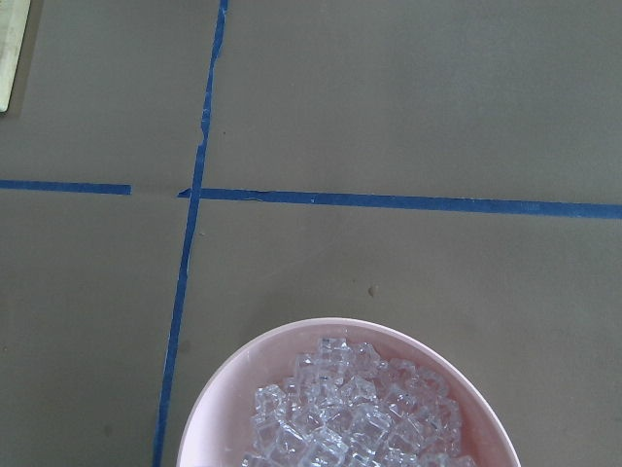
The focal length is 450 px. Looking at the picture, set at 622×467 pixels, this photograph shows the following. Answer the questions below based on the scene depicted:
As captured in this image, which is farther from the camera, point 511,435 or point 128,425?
point 128,425

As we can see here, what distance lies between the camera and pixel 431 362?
26.3 centimetres

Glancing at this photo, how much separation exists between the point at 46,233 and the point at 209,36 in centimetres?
26.2

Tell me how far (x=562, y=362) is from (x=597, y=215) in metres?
0.107

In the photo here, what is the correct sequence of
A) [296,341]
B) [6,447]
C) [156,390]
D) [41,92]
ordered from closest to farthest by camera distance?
[296,341], [156,390], [6,447], [41,92]

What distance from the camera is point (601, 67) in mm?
334

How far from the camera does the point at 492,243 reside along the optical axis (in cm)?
33.8

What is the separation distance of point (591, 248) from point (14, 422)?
21.14 inches

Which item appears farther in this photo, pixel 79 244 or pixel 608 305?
pixel 79 244

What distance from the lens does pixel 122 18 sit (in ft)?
1.565

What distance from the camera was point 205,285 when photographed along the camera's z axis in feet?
1.319

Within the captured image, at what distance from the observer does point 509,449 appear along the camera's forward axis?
0.227m

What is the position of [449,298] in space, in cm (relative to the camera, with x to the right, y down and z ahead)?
(10.4, 5.0, 34.1)

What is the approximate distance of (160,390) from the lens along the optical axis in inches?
15.72

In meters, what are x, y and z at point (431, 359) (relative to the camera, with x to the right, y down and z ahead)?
(0.067, 0.072, 0.253)

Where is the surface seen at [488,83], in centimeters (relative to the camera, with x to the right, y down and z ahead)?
(14.0, -11.8, 35.6)

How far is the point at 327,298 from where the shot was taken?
0.368 meters

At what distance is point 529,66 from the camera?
0.349 meters

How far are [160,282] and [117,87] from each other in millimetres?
212

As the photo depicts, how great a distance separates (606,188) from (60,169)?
499mm

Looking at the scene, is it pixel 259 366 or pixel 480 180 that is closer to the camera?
pixel 259 366

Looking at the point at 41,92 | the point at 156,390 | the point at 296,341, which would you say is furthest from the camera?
the point at 41,92

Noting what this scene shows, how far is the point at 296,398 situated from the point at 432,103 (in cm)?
25.3
